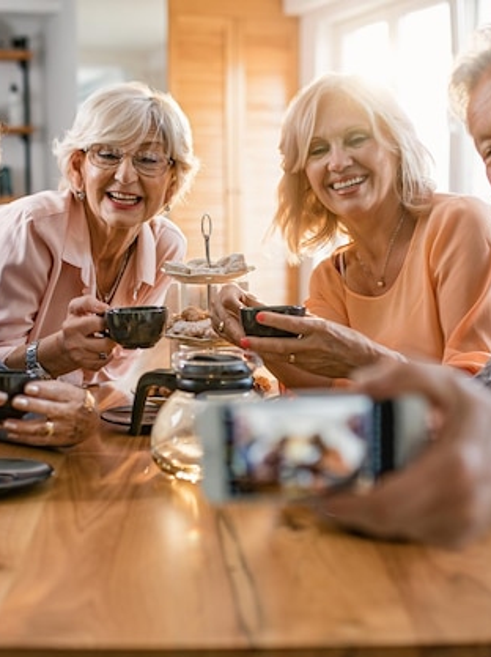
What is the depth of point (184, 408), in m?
1.310
